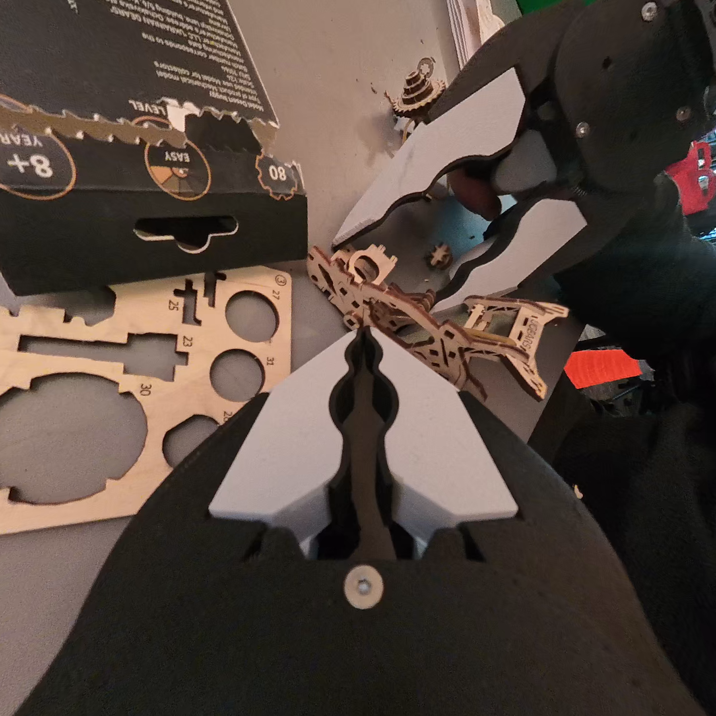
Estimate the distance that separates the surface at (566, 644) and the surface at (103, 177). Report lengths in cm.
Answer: Approx. 14 cm.
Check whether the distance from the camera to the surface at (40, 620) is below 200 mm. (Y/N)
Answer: Y.
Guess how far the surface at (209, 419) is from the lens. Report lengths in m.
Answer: Approx. 0.11 m.
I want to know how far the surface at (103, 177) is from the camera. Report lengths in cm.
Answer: Approx. 9 cm.
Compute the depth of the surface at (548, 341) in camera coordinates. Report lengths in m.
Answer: Approx. 0.30 m.
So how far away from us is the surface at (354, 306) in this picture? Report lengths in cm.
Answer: Approx. 15 cm.
